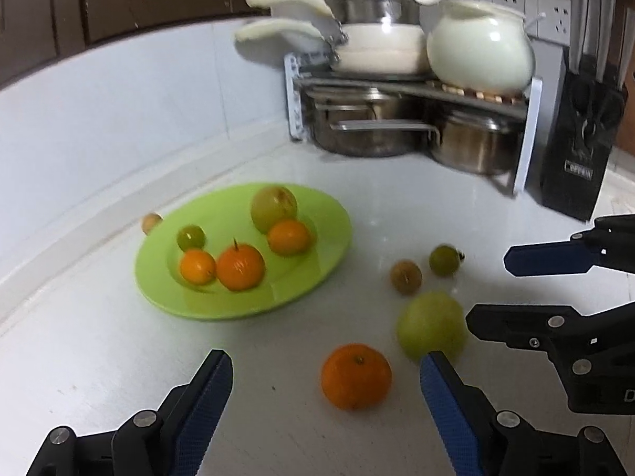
Prompt: Set the gripper width for the small brown fruit located at (405, 276): how wide is it?
Response: Probably around 27 millimeters.

Prompt: Which of the large green apple located at (430, 323) and the green plate located at (325, 251) is the camera farther from?
Response: Farther: the green plate

Prompt: camera to the small green fruit located at (444, 259) distance pls
Response: Approximately 263 millimeters.

Prompt: closest to cam between the knife block located at (585, 146) and the small brown fruit located at (405, 276)?
Response: That's the small brown fruit.

Prompt: how far is the large green apple located at (430, 323) from the knife block located at (585, 146) in real life
Response: Somewhere around 341 millimeters.

